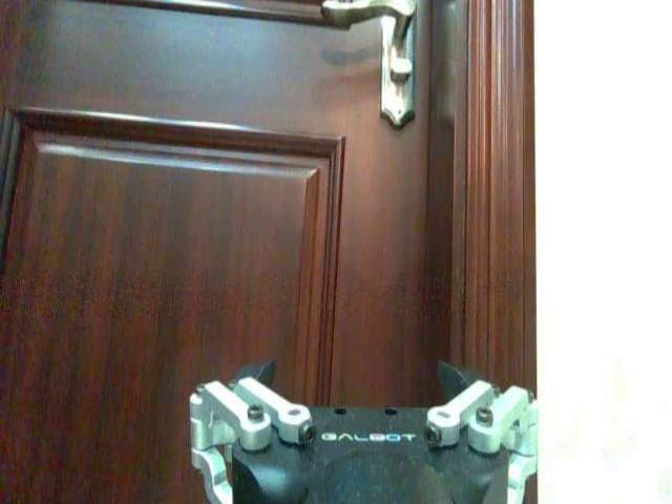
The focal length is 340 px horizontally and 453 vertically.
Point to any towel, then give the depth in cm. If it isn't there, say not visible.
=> not visible
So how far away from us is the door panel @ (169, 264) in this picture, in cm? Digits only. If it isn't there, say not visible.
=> 41.2
